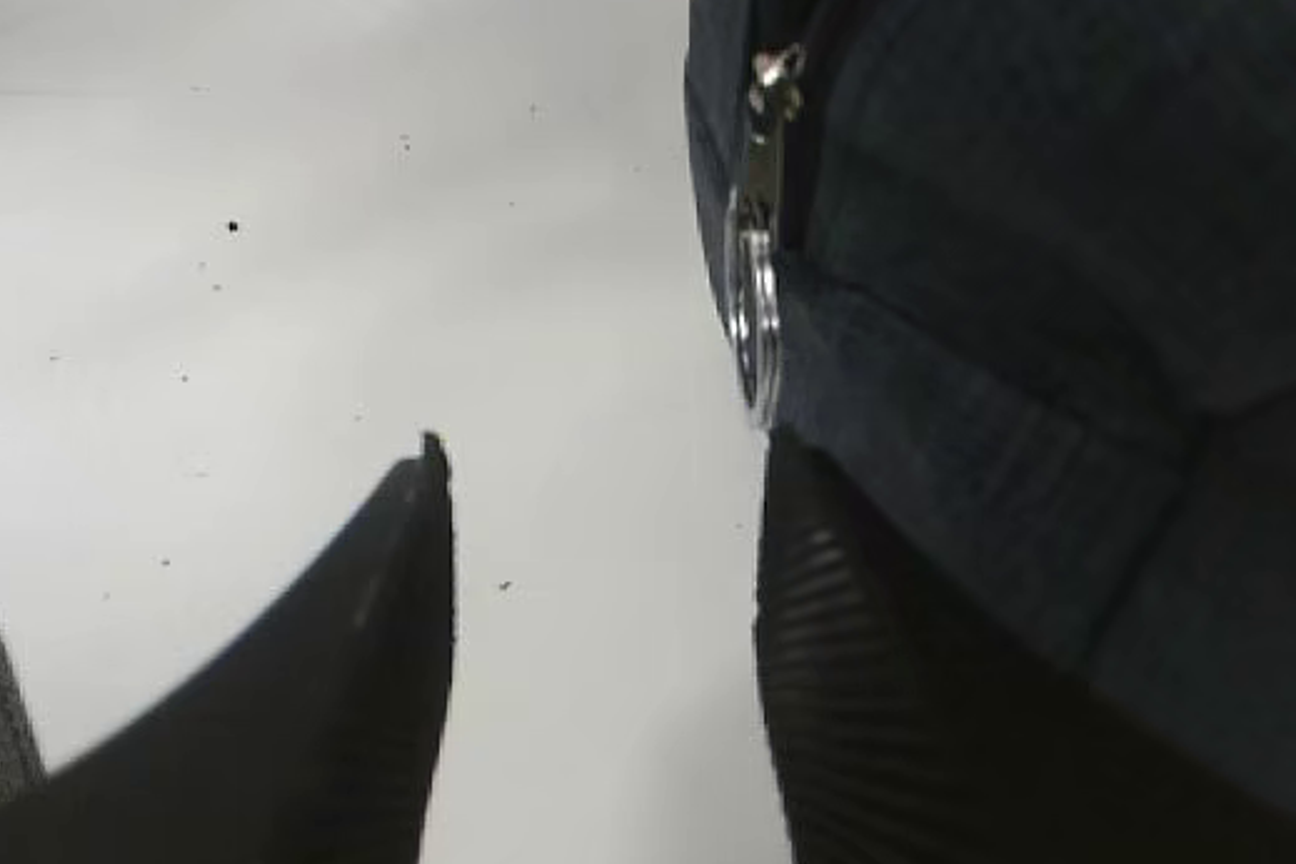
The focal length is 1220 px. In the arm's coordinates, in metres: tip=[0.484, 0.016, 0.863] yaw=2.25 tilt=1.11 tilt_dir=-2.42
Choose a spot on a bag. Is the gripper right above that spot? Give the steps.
Bag: pixel (1050, 86)
Spot straight below the gripper: (651, 840)
Gap right in the picture ~ 0.041 m
Gap up in the picture ~ 0.020 m
Picture right, in the arm's axes = (cos(yaw), sin(yaw)) = (cos(2.25), sin(2.25)) = (-0.628, 0.778)
Picture up, in the arm's axes = (-sin(yaw), cos(yaw)) = (-0.778, -0.628)
Move = gap right * picture right + gap up * picture up = 0.041 * (-0.628, 0.778) + 0.020 * (-0.778, -0.628) = (-0.041, 0.019) m
Goal = tip + move = (0.484, 0.016) + (-0.041, 0.019) = (0.443, 0.035) m
Length of the move = sqrt((-0.041)**2 + 0.019**2) = 0.045 m
Lined up (within 0.02 m)? 0.045 >= 0.02, so no
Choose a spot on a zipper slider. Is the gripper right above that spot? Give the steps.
Zipper slider: pixel (777, 71)
Spot straight below the gripper: (651, 840)
Gap right in the picture ~ 0.022 m
Gap up in the picture ~ 0.043 m
Picture right, in the arm's axes = (cos(yaw), sin(yaw)) = (cos(2.25), sin(2.25)) = (-0.628, 0.778)
Picture up, in the arm's axes = (-sin(yaw), cos(yaw)) = (-0.778, -0.628)
Move = gap right * picture right + gap up * picture up = 0.022 * (-0.628, 0.778) + 0.043 * (-0.778, -0.628) = (-0.047, -0.010) m
Goal = tip + move = (0.484, 0.016) + (-0.047, -0.010) = (0.437, 0.006) m
Length of the move = sqrt((-0.047)**2 + (-0.010)**2) = 0.048 m
Lined up (within 0.02 m)? 0.048 >= 0.02, so no
